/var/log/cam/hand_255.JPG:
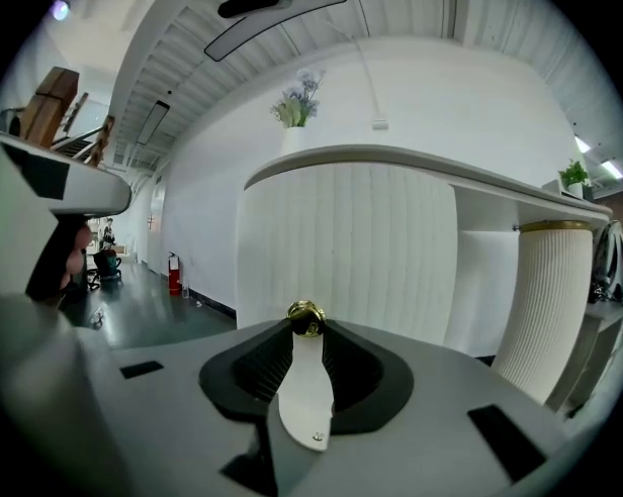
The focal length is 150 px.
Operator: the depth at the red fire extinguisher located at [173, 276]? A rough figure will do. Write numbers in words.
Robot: One hundred thirty-eight centimetres.
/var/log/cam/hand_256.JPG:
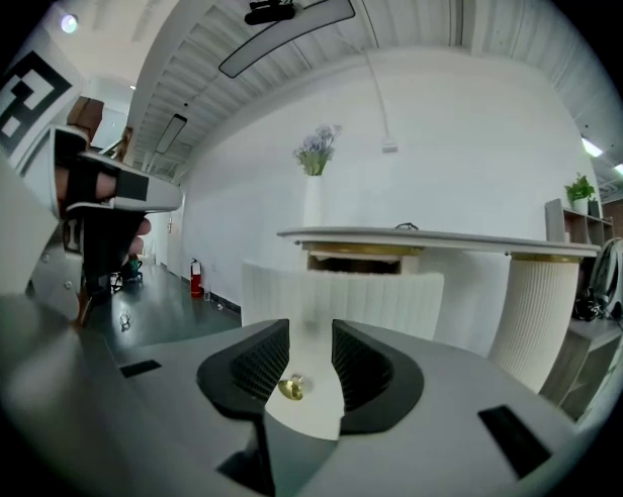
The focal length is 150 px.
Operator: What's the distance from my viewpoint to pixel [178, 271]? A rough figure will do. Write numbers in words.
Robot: Two hundred twenty-six centimetres.
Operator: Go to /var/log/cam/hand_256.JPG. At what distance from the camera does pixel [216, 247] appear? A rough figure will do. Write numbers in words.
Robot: One hundred fifty-eight centimetres.
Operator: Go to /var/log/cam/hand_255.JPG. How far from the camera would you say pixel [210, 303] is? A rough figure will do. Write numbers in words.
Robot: One hundred twenty-five centimetres.
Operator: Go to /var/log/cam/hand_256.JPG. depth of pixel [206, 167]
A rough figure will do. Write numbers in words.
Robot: One hundred eighty-three centimetres.
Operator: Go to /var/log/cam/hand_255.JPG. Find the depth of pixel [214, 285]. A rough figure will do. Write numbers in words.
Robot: One hundred twenty-two centimetres.
